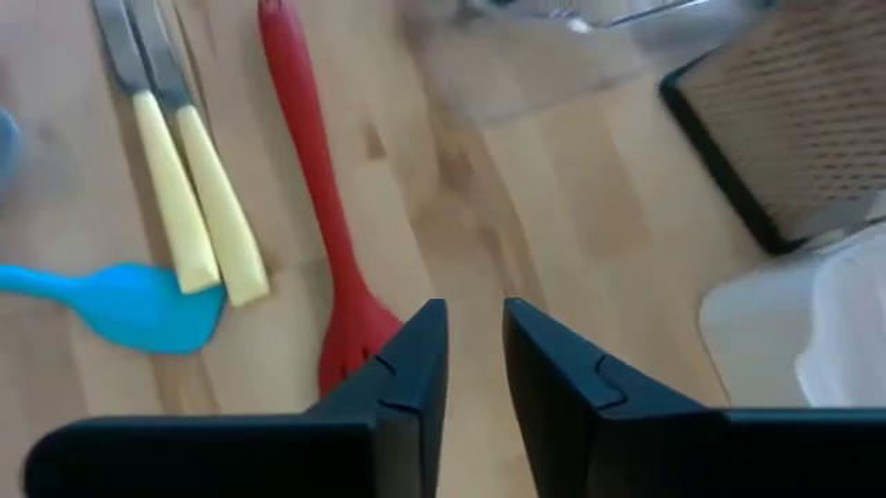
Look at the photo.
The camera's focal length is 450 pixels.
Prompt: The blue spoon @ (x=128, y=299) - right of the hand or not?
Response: No

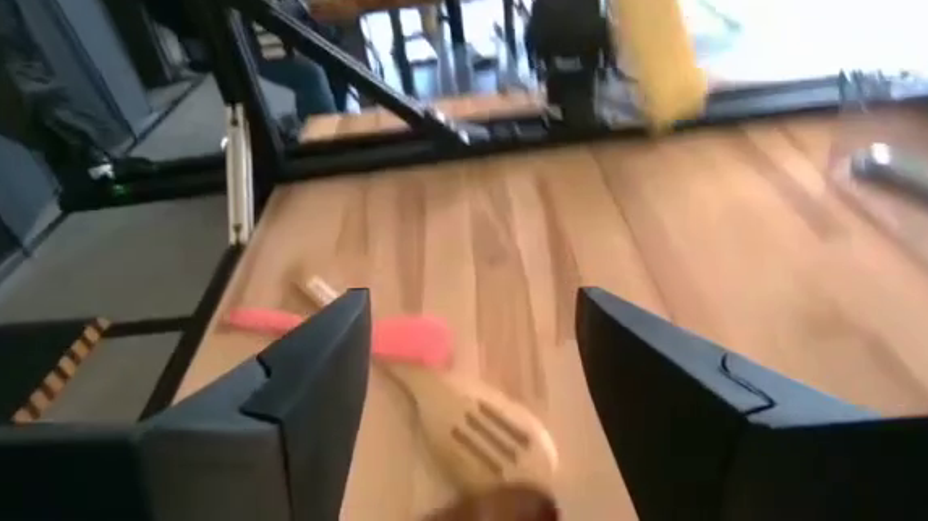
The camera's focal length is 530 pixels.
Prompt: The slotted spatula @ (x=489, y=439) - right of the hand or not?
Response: Yes

